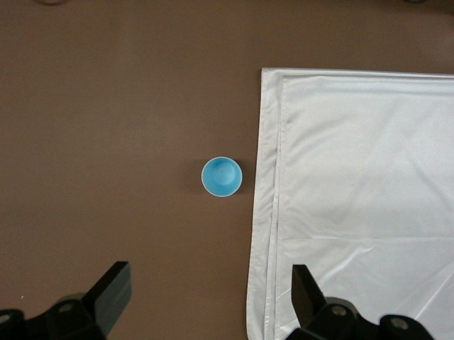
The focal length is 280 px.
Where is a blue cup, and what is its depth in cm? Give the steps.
Pixel: (221, 173)
Endpoints: (201, 176), (242, 176)
Size in pixels = 242 - 201 = 41 px
Real size ≈ 8.4 cm
Depth = focal length × real size / size in pixels = 280 × 8.4 / 41 = 57.4 cm
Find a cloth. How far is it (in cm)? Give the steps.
Pixel: (353, 200)
Endpoints: (350, 71), (350, 301)
Size in pixels = 301 - 71 = 230 px
Real size ≈ 50.9 cm
Depth = focal length × real size / size in pixels = 280 × 50.9 / 230 = 62.0 cm
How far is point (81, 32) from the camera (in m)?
0.58
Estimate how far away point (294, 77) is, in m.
0.58
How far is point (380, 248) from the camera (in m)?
0.61
